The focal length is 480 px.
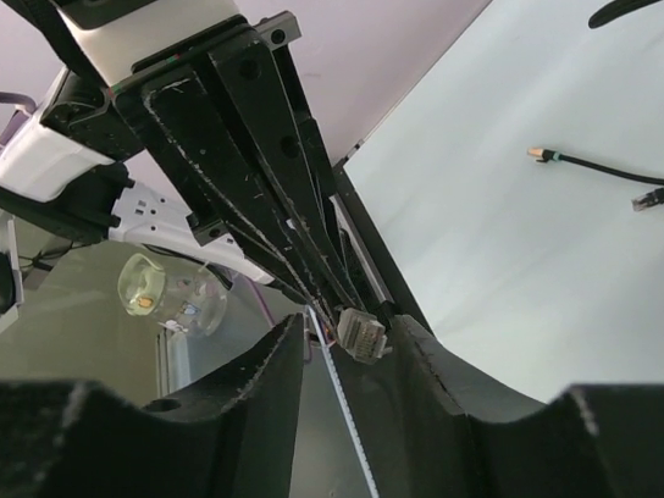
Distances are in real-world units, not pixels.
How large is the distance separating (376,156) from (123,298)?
51.7 centimetres

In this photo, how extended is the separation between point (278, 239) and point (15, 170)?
1.178 feet

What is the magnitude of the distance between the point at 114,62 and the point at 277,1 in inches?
23.38

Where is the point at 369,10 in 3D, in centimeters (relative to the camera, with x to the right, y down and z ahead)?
(5.8, -37.3, 73.7)

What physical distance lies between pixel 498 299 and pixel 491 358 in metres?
0.065

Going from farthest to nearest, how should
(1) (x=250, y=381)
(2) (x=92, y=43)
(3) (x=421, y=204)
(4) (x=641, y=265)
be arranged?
(3) (x=421, y=204) > (4) (x=641, y=265) > (2) (x=92, y=43) > (1) (x=250, y=381)

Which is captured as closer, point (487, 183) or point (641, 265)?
point (641, 265)

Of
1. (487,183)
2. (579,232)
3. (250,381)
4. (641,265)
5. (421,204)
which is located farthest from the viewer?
(421,204)

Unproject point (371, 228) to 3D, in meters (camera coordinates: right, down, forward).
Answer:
(0.061, -0.031, 0.724)

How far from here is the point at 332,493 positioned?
589 millimetres

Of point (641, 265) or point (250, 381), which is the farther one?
point (641, 265)

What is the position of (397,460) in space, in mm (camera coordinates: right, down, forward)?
(75, 241, 541)

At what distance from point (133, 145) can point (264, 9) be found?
45.9 centimetres

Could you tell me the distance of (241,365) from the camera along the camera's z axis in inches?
3.99

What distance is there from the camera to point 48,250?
0.806 m

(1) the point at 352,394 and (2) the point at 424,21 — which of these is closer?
(1) the point at 352,394

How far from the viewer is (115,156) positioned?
36.8 centimetres

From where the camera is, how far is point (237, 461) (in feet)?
0.233

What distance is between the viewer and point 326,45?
2.486 feet

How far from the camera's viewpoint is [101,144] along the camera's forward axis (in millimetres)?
351

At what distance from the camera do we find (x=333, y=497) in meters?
0.588

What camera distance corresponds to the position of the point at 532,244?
0.514 metres

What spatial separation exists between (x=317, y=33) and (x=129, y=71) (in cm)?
62.2
